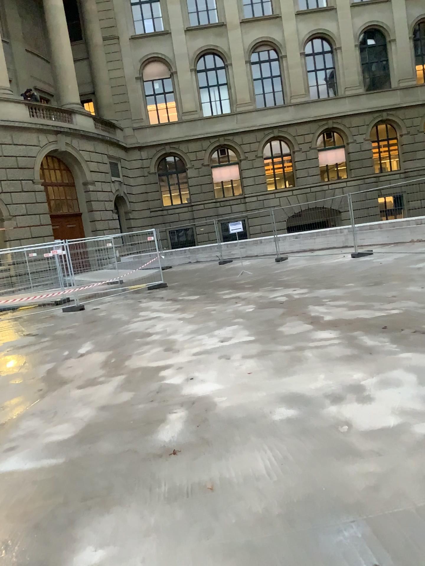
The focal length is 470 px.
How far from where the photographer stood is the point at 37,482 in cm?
307

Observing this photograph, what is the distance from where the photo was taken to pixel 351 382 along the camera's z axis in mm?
3979

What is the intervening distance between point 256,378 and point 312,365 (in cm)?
58

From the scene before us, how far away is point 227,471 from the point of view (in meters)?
2.84

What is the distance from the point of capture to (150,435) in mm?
3561

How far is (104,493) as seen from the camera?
281 centimetres

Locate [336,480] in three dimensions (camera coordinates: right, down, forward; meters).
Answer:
(0.68, 1.11, 2.56)

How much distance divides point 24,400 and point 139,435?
1.91 m

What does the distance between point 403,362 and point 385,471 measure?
6.14 ft

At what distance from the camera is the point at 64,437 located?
3750 mm

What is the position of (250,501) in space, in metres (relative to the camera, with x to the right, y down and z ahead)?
(0.20, 1.19, 2.48)

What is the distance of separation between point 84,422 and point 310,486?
2.21 m

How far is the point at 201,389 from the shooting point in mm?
4465

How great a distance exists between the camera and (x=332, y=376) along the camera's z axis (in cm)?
423

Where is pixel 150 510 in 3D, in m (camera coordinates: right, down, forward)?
(-0.33, 1.27, 2.55)

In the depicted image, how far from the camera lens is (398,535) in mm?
2066
